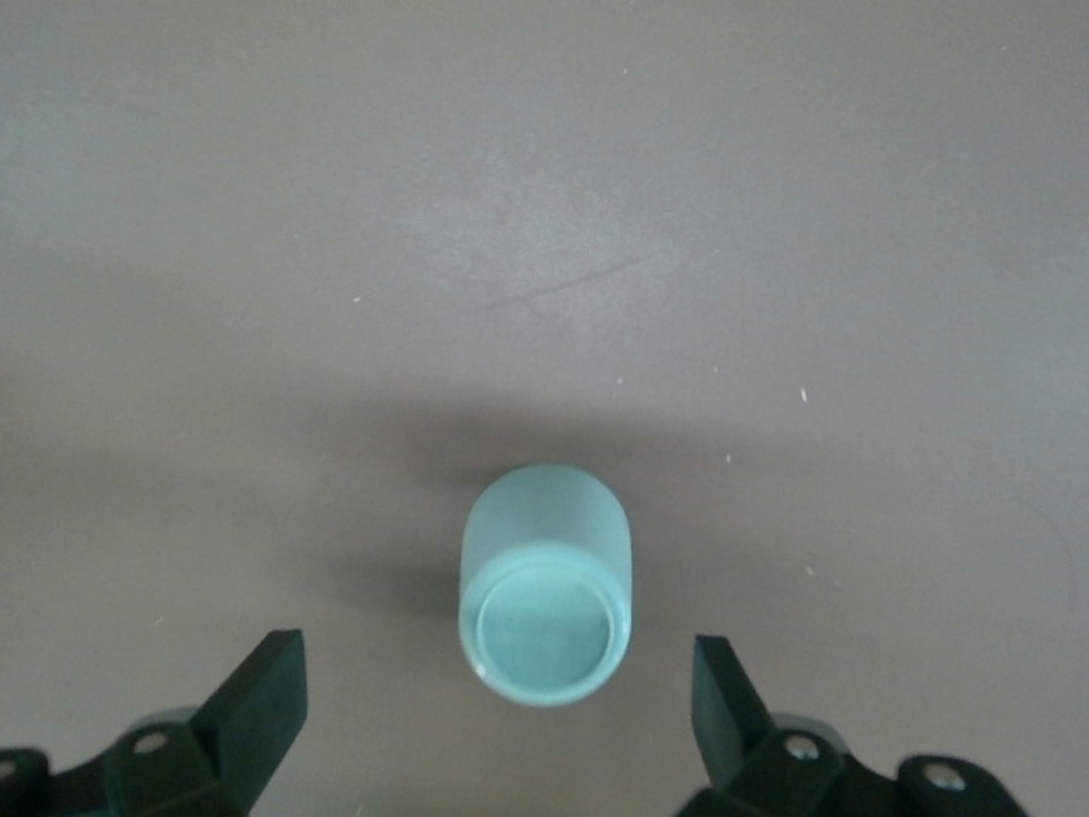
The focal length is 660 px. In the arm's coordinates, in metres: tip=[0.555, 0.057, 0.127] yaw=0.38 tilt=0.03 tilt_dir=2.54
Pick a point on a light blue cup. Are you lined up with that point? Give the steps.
Light blue cup: pixel (547, 552)
Going straight down, the gripper lands at: (515, 584)
Error right in the image: about 0.009 m
Error up in the image: about 0.010 m
Image right, in the arm's axes = (cos(yaw), sin(yaw)) = (cos(0.38), sin(0.38)) = (0.929, 0.371)
Image up, in the arm's axes = (-sin(yaw), cos(yaw)) = (-0.371, 0.929)
Move = error right * image right + error up * image up = 0.009 * (0.929, 0.371) + 0.010 * (-0.371, 0.929) = (0.005, 0.013) m
Goal = tip + move = (0.555, 0.057) + (0.005, 0.013) = (0.560, 0.070) m
Distance to move = sqrt(0.005^2 + 0.013^2) = 0.014 m
Lined up (within 0.02 m)? 0.014 < 0.02, so yes
